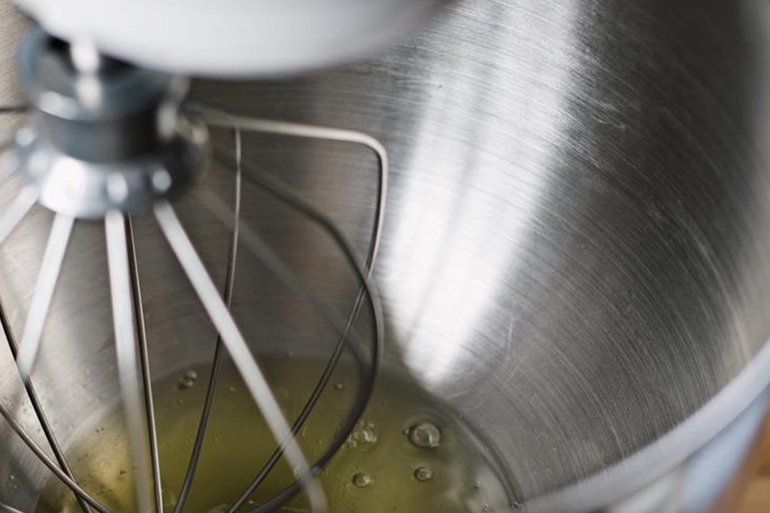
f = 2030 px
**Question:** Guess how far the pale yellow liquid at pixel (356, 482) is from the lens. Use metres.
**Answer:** 0.448 m

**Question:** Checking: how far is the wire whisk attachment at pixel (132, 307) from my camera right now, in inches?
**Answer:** 18.1 in

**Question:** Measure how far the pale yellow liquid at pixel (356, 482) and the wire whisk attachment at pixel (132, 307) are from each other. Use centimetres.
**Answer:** 6.5 cm

